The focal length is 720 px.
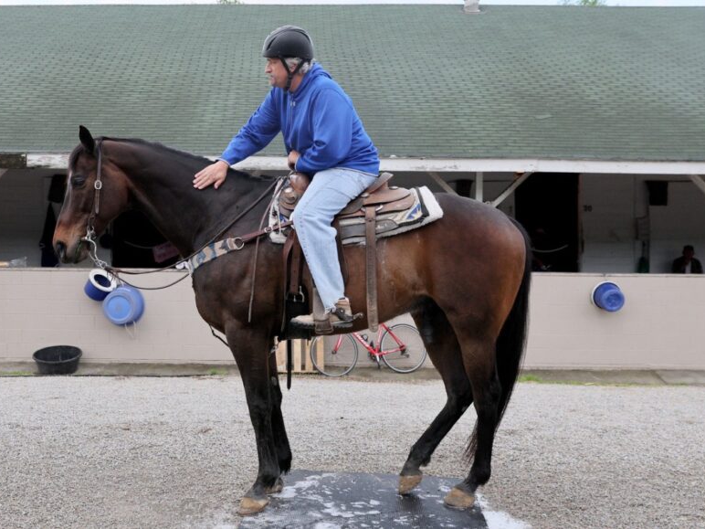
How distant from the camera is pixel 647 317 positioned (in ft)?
36.1

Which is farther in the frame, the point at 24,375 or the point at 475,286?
the point at 24,375

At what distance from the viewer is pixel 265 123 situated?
4.51 metres

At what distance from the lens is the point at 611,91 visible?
1311 centimetres

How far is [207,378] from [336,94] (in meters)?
6.69

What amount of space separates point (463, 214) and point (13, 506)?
325 centimetres

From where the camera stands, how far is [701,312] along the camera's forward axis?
36.1 feet

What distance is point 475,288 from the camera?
166 inches

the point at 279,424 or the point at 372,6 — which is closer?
the point at 279,424

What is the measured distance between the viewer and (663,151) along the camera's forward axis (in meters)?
10.8

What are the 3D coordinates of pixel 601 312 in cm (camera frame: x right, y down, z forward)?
(375, 73, 1092)

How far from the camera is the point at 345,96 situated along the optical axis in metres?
4.16

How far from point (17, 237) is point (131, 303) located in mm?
3702

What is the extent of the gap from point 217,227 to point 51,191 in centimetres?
919

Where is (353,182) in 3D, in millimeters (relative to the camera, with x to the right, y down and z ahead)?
(8, -477, 4177)

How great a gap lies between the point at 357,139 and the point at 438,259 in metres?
0.85

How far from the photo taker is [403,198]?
166 inches

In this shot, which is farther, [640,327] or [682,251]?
[682,251]

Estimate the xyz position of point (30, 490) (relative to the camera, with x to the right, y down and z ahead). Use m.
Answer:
(-2.09, 1.46, 4.62)

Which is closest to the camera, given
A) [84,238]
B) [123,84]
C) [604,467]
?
[84,238]

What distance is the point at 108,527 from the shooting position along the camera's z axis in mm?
4024

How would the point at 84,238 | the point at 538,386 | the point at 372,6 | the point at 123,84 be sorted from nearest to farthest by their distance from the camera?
the point at 84,238, the point at 538,386, the point at 123,84, the point at 372,6

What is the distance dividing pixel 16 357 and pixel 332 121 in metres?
8.52
